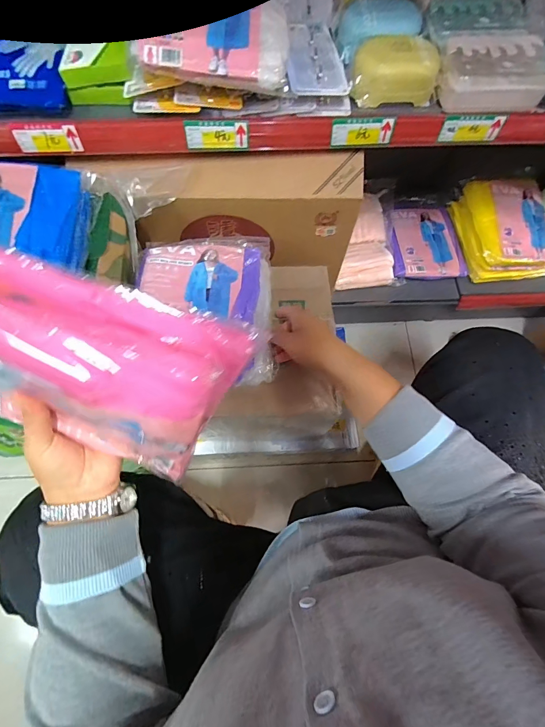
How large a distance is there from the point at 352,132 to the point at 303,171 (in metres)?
0.087

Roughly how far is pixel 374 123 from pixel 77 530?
1.987ft

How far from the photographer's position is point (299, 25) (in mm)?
519

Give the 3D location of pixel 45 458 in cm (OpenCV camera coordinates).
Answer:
(-18.6, 7.8, 28.4)

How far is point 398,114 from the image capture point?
0.482 m

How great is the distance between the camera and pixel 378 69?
17.95 inches

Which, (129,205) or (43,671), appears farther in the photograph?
(129,205)

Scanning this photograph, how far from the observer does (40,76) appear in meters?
0.456

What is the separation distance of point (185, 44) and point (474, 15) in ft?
1.355

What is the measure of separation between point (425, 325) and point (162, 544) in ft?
2.942

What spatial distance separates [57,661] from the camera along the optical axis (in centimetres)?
27.0

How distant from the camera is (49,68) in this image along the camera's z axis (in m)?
0.457

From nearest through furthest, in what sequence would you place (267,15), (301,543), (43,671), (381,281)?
(43,671), (301,543), (267,15), (381,281)

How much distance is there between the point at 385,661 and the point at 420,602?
1.60 inches

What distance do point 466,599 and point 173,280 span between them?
1.495 ft

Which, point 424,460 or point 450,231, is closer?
point 424,460

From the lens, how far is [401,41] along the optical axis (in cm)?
47.1

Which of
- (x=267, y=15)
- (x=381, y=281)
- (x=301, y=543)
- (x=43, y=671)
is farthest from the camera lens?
(x=381, y=281)

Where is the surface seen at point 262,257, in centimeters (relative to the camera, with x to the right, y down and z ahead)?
(-1.4, -15.9, 52.0)

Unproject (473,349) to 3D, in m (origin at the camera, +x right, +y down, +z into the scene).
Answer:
(0.290, -0.020, 0.497)

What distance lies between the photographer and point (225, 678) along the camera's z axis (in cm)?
22.9

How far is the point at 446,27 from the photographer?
0.479 m

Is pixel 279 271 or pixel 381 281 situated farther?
pixel 381 281
